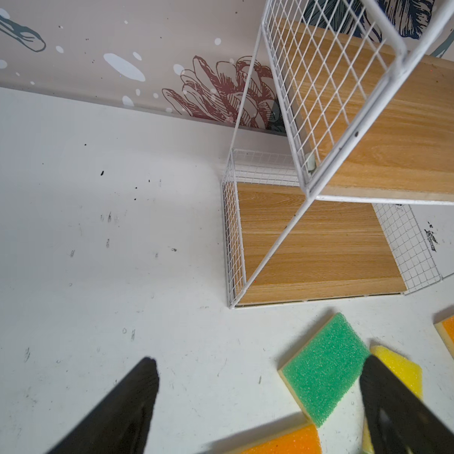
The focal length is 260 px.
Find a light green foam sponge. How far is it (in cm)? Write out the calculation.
Pixel: (321, 372)
Edge pixels: (296, 400), (359, 338)
Size in pixels = √((359 − 296)² + (400 − 338)²) = 88 px
Physical size ≈ 11.6 cm
Depth = focal length × physical size / size in pixels = 260 × 11.6 / 88 = 34.3 cm
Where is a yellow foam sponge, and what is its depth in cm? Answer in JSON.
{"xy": [409, 372], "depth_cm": 35.0}
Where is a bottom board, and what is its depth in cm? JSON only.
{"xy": [333, 257], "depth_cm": 41.4}
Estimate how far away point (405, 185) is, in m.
0.168
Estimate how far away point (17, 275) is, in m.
0.295
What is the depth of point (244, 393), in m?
0.302
